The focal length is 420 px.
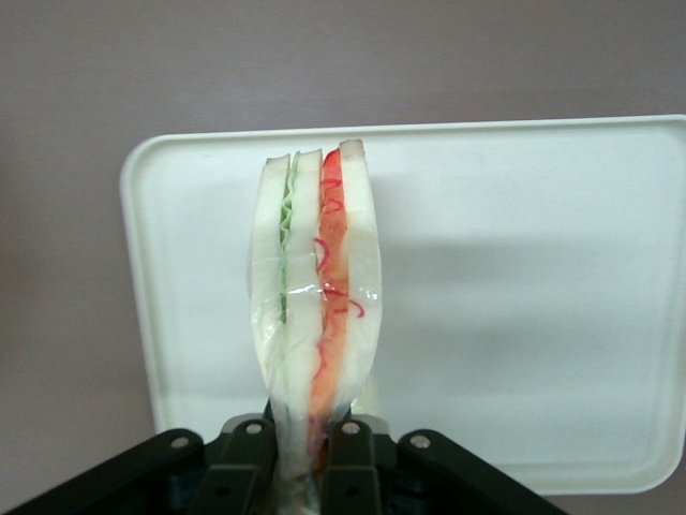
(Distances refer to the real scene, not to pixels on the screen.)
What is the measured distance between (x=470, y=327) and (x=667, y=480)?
19.7 cm

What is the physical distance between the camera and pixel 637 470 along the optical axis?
312 mm

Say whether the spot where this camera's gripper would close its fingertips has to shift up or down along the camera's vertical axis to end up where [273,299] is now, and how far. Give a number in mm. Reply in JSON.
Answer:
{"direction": "up", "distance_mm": 39}

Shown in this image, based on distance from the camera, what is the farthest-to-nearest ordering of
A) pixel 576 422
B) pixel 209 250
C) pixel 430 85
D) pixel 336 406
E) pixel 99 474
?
pixel 576 422
pixel 209 250
pixel 430 85
pixel 336 406
pixel 99 474

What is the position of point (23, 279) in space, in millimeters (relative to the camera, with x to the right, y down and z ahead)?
(-230, 12, 294)

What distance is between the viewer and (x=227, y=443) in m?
0.112

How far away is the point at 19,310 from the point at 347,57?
0.954ft

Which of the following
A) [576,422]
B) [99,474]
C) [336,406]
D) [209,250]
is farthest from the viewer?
[576,422]

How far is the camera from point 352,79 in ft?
0.862

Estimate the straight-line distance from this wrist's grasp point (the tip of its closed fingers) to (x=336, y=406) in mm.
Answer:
34

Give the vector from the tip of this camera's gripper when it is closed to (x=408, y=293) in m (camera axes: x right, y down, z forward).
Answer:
(0.056, -0.031, 0.124)

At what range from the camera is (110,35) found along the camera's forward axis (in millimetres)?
261

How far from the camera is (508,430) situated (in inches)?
12.13

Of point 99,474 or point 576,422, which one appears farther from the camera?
point 576,422

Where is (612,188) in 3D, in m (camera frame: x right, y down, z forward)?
(0.175, -0.049, 0.271)

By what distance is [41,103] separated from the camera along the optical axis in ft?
0.885

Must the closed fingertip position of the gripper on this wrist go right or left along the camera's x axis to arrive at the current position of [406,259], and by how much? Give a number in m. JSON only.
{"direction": "right", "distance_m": 0.053}

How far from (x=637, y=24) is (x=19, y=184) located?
1.346 ft

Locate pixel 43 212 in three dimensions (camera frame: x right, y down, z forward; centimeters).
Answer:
(-20.8, -3.5, 28.4)

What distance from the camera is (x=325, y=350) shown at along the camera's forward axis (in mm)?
138

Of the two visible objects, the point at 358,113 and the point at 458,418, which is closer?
the point at 358,113

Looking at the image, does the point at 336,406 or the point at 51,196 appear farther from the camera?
the point at 51,196

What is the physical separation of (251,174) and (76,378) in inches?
8.02

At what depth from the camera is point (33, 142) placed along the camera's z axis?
0.902ft

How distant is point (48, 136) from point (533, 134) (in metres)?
0.318

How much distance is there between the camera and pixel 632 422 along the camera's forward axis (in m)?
0.305

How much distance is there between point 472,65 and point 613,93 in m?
0.091
